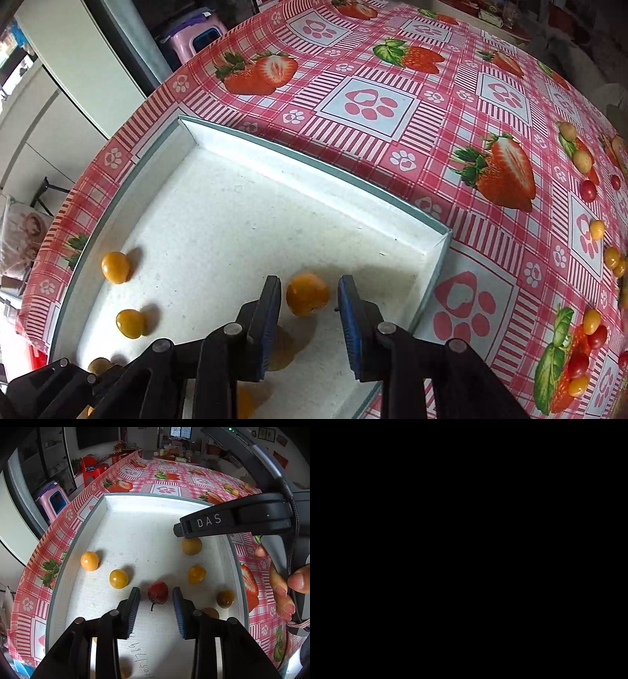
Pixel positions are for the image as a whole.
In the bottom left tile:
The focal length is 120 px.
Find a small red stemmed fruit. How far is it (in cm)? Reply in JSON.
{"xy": [158, 593], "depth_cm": 11.9}
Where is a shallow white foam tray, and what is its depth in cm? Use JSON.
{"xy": [108, 504], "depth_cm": 20.0}
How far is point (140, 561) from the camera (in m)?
0.152
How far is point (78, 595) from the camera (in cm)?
12.2
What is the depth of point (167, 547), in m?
0.166
